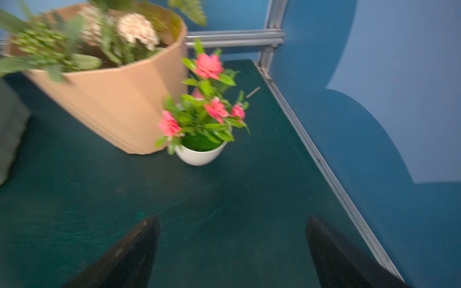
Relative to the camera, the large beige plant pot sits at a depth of 21 centimeters.
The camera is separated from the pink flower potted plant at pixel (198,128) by 21 centimeters.
